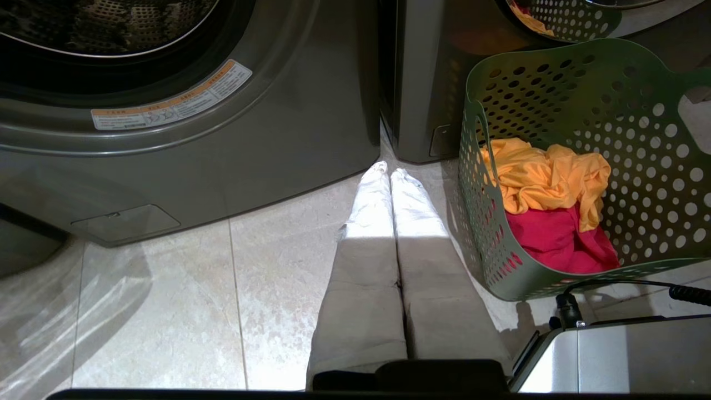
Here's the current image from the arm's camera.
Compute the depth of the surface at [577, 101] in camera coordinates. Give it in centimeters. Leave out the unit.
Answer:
67
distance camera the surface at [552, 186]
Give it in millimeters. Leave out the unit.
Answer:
619
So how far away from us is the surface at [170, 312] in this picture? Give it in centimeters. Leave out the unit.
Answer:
74
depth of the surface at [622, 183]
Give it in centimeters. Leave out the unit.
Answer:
62
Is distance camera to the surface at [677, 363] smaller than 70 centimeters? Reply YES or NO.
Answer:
YES
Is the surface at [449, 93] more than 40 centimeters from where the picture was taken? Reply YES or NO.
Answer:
YES
